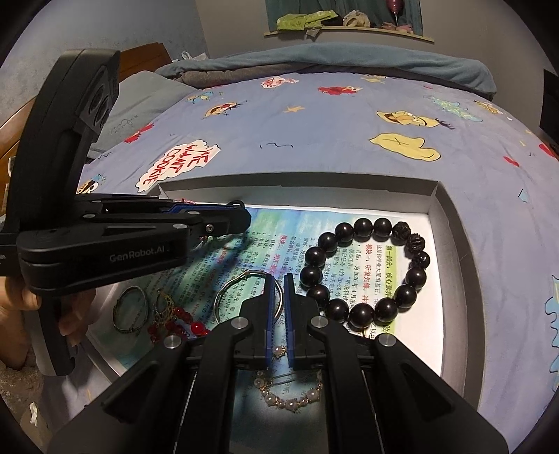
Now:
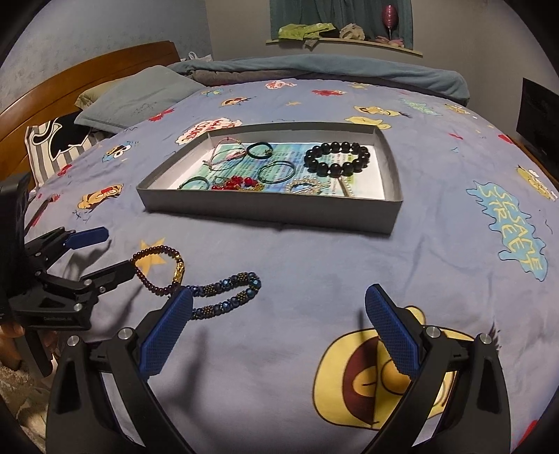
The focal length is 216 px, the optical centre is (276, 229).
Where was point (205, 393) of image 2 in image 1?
out of view
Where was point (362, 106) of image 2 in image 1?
[387, 111]
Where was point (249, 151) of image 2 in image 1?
hidden
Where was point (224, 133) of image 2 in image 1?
[180, 186]
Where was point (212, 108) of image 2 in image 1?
[195, 120]
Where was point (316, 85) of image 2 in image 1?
[323, 80]
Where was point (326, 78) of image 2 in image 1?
[334, 70]
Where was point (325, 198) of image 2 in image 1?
out of view
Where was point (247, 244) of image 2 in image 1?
out of view
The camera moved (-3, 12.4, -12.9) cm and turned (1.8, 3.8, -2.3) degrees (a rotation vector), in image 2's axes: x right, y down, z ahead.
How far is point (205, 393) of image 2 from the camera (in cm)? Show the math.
In image 1: out of view, so can't triangulate
Depth by eye ≈ 10.3 cm
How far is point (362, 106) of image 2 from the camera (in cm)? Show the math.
In image 1: (387, 111)
Lens distortion: too large to triangulate
Depth by eye ≈ 49.2 cm
